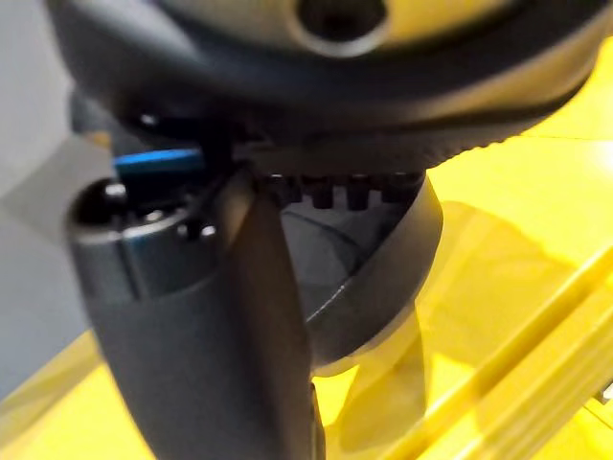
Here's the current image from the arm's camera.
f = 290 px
Question: I'm trying to figure out if the surface at (266,90) or the surface at (503,247) is closer to the camera. Which?
Answer: surface at (266,90)

Question: Verify: the surface at (386,373) has smaller depth from the camera than the surface at (500,137). True or false?
Answer: False.

Question: Say the depth of the surface at (427,254). Measure in cm.
Answer: 13.5

Question: What depth would a depth sensor at the camera report for the surface at (493,207), in cm?
Answer: 16.2

Question: depth of the surface at (433,333)
Measure in cm.
Answer: 13.0

Question: Quick check: how far is the surface at (433,333) from the surface at (386,373), in cm?
Answer: 2.7

Question: How far is it from the surface at (266,90) over to the surface at (493,207), in cm?
Answer: 15.6

Question: I need the actual distance from the surface at (427,254) to the surface at (500,137), not the on-screen one. Measure in cm.
Answer: 7.7

